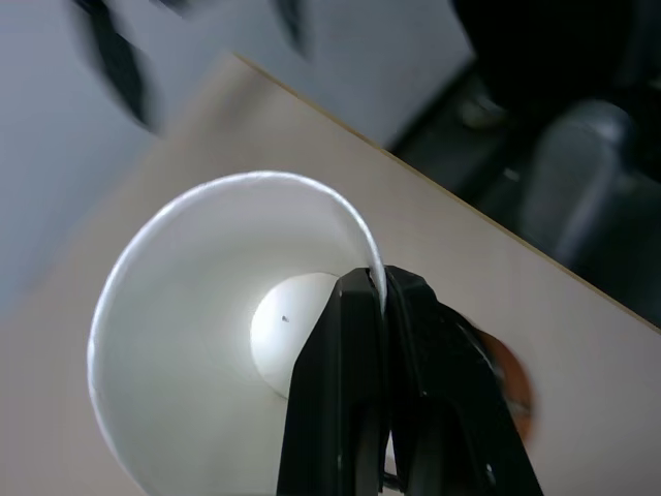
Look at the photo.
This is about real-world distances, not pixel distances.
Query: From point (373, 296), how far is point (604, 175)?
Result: 41.1 cm
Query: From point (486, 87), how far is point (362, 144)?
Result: 59.0 cm
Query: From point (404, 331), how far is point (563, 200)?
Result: 40.7 cm
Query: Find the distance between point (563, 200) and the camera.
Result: 40.4 cm
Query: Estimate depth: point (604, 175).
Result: 38.7 cm
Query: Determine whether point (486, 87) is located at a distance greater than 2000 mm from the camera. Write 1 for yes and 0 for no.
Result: 0
